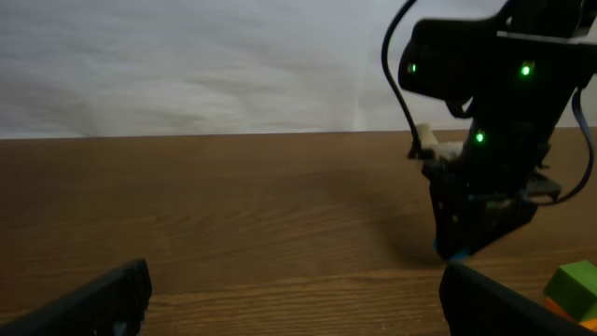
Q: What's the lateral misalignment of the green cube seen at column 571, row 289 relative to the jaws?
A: Right: 19.6 cm.
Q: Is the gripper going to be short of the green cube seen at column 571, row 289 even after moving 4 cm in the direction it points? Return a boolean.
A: True
